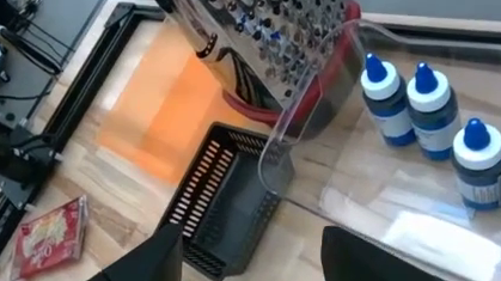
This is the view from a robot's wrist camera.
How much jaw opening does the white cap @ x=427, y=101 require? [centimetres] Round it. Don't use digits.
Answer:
three centimetres
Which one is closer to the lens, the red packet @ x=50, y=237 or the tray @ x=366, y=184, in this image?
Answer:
the tray
